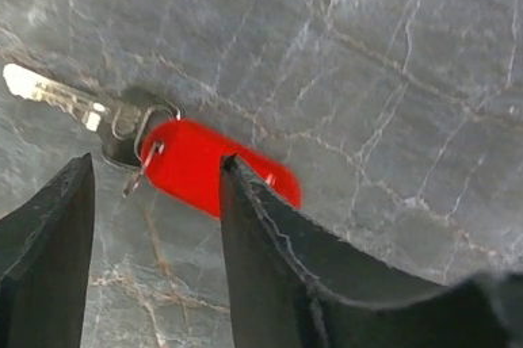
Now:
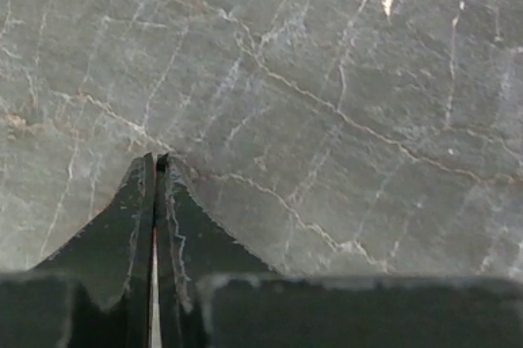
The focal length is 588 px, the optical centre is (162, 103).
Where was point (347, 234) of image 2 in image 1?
[411, 191]
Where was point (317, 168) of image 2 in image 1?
[383, 126]
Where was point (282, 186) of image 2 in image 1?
[349, 144]
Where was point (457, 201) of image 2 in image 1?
[516, 157]
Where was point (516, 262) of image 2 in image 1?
out of view
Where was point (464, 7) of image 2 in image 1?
out of view
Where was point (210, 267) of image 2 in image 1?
on the gripper
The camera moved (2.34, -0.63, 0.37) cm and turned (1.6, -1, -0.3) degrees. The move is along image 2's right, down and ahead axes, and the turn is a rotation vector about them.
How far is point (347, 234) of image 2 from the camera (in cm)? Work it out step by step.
Match in image 1: (411, 191)
Lens distortion: small
Corrected for the turn = (411, 191) rotated by (-1.6, 1, 0.3) degrees = (424, 210)
Parallax in x = 424 - 347 = 77 px
Pixels from centre = 424 - 162 = 262 px
Depth = (focal length · move right - pixels from centre · move ahead) / parallax = (588 · 2.34 - 262 · 0.37) / 77 = (1375.92 - 96.94) / 77 = 1278.98 / 77 = 16.6 cm
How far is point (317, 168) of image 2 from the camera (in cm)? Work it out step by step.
Match in image 1: (383, 126)
Lens distortion: small
Corrected for the turn = (383, 126) rotated by (-1.6, 1, 0.3) degrees = (395, 144)
Parallax in x = 395 - 317 = 78 px
Pixels from centre = 395 - 162 = 233 px
Depth = (focal length · move right - pixels from centre · move ahead) / parallax = (588 · 2.34 - 233 · 0.37) / 78 = (1375.92 - 86.21) / 78 = 1289.71 / 78 = 16.5 cm
